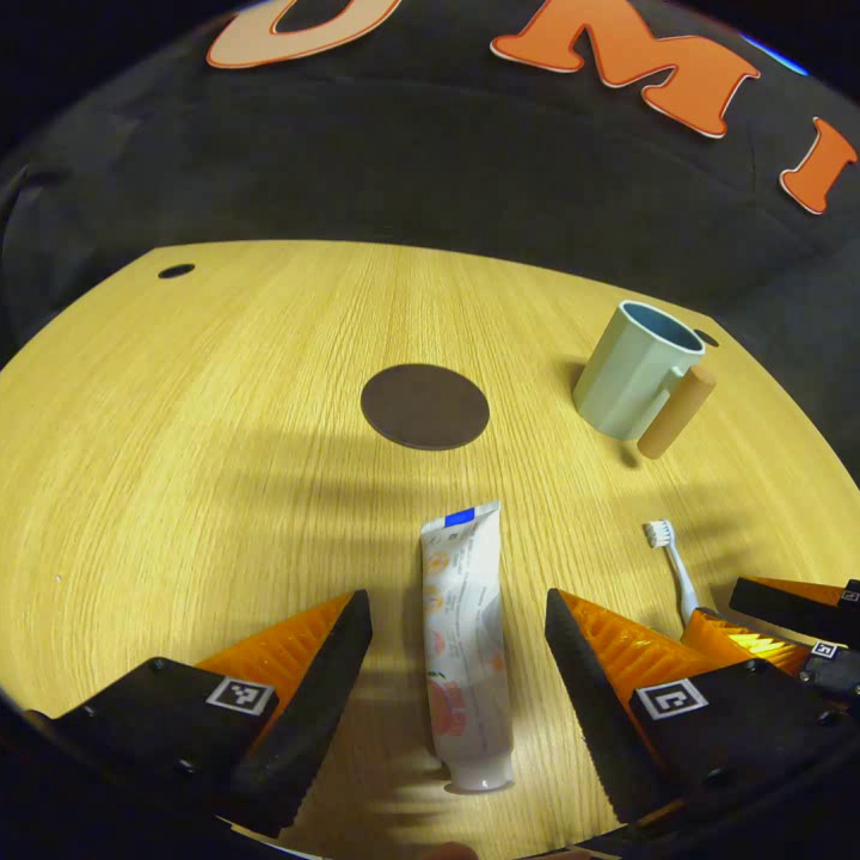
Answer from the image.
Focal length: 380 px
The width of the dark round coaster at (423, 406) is 9.5 centimeters.
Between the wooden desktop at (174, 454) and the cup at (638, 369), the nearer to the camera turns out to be the wooden desktop.
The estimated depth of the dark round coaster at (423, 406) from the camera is 27.4 centimeters.
